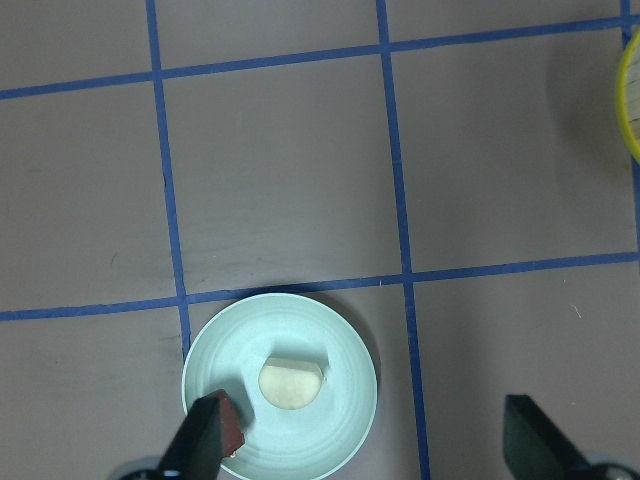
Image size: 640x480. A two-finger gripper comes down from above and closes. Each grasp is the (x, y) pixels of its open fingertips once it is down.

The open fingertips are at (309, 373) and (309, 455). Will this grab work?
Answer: No

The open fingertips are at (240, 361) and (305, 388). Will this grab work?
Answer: No

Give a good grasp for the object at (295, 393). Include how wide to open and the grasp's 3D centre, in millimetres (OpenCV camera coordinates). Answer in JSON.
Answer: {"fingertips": [[266, 347], [316, 399]], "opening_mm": 75, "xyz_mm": [-34, 141, 484]}

